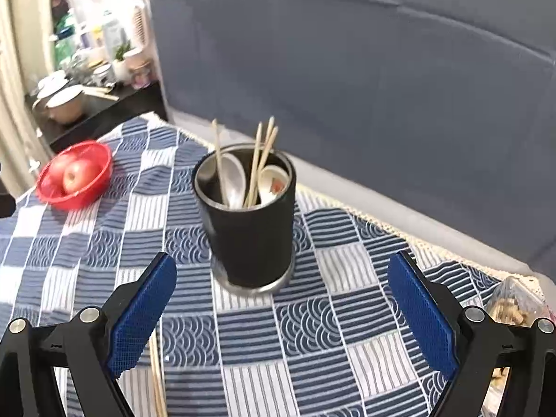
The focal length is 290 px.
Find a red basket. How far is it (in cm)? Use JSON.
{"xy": [90, 150], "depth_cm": 50.9}
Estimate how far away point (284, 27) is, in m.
0.404
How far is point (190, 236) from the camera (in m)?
0.423
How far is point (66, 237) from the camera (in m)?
0.401
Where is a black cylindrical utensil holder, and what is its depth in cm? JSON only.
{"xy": [249, 241], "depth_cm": 28.1}
